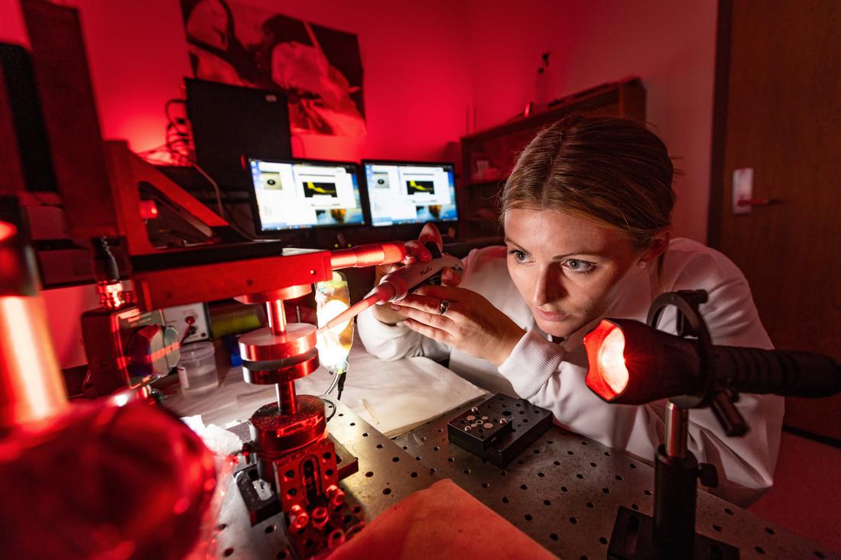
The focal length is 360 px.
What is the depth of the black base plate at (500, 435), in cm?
58.0
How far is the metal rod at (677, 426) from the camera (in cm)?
33.7
